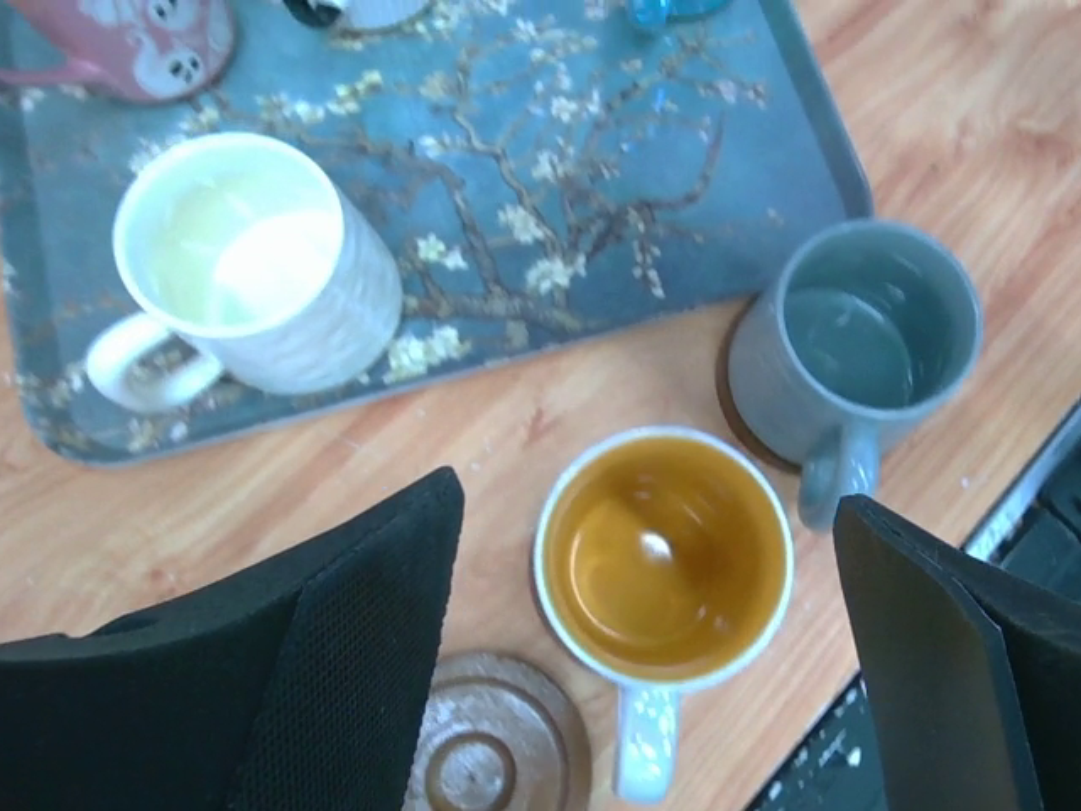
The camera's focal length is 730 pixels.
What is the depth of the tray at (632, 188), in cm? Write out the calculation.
True size: about 44.7 cm
Edge pixels: (5, 280), (815, 61)
Size in the image = sqrt((815 - 5)^2 + (280 - 61)^2) = 839 px
Distance from the camera = focal length * true size / size in the image = 730 * 44.7 / 839 = 38.9 cm
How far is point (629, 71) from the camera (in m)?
0.429
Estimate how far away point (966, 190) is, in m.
0.437
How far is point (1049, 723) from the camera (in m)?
0.069
